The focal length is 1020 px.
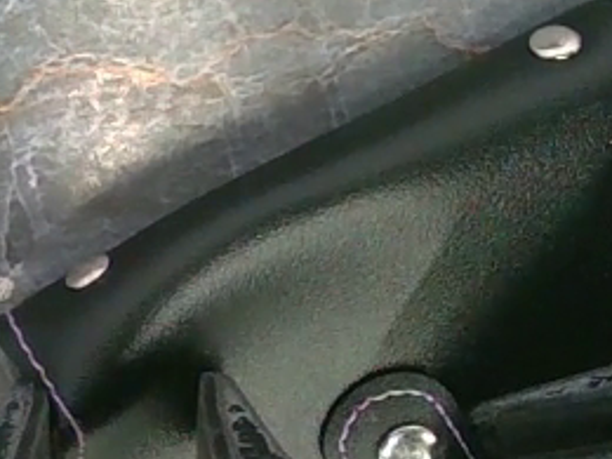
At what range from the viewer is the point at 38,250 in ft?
0.46

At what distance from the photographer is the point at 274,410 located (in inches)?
6.00

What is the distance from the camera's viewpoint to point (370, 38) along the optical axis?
0.15 metres

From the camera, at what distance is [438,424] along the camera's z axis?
16.0cm

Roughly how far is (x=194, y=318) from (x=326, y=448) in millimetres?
31

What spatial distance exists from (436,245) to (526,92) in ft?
0.08

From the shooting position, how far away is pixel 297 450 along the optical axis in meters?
0.16

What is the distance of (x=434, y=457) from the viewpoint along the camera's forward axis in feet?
0.53

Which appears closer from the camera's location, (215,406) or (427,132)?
(215,406)

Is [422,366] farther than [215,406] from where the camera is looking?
Yes

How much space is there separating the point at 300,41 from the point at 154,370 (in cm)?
5.1

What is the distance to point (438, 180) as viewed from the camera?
15.1cm

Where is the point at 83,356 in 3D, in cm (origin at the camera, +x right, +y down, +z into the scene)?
(-3.1, 1.8, 13.9)

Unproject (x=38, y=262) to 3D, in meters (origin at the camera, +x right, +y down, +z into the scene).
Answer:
(-0.038, 0.005, 0.141)

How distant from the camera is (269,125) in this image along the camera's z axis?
14.9 centimetres

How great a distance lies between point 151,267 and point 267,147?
2.5 centimetres

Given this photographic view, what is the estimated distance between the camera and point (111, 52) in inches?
5.34

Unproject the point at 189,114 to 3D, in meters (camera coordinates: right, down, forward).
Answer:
(-0.017, -0.016, 0.143)

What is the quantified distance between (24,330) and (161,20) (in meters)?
0.05
